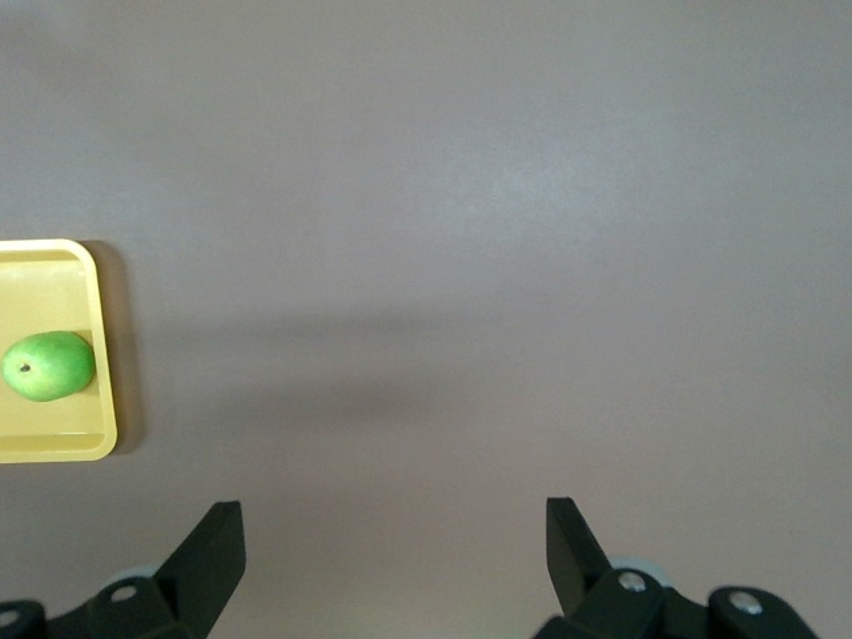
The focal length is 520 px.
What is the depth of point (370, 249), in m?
0.590
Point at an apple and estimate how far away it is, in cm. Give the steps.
Pixel: (48, 366)
Endpoints: (48, 332), (48, 400)
Apparent size = 400 − 332 = 68 px
Physical size ≈ 7.5 cm
Distance from the camera = focal length × physical size ÷ apparent size = 520 × 7.5 ÷ 68 = 57.4 cm
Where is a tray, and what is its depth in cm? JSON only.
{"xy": [48, 276], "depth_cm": 60.9}
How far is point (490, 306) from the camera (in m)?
0.594
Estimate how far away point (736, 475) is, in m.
0.611
